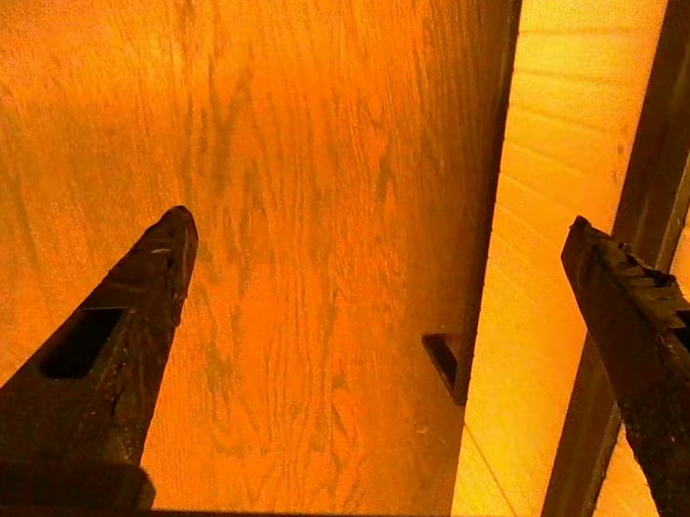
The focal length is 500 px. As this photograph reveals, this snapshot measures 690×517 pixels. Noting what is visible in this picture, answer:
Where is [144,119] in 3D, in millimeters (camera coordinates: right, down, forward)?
(-159, -110, 390)

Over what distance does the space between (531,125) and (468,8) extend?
0.586 feet

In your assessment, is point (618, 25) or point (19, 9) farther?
point (19, 9)

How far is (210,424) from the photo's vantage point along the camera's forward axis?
0.52 metres

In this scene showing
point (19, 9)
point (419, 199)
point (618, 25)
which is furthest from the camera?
point (419, 199)

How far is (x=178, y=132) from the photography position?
1.308ft

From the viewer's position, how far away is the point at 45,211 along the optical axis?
401 millimetres

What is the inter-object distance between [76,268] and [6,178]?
3.54 inches

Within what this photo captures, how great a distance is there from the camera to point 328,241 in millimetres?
464

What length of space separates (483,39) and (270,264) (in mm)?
269

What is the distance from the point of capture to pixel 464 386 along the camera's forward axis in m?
0.41

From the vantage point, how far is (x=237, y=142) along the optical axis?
16.20 inches

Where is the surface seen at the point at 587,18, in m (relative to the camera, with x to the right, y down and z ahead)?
(0.109, -0.108, 0.224)

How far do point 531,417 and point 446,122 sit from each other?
0.26 metres

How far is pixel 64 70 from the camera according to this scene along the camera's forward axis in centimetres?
36.4

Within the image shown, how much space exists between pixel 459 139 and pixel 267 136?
0.564 feet

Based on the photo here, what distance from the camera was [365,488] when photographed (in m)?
0.60

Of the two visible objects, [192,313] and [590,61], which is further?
[192,313]

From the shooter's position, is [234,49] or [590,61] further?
[234,49]

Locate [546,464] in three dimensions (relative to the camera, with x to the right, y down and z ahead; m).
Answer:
(0.119, 0.122, 0.293)

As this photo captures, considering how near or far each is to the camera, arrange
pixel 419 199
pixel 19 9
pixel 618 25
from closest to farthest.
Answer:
pixel 618 25 → pixel 19 9 → pixel 419 199

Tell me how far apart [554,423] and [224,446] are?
14.68 inches

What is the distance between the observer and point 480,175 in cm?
46.8
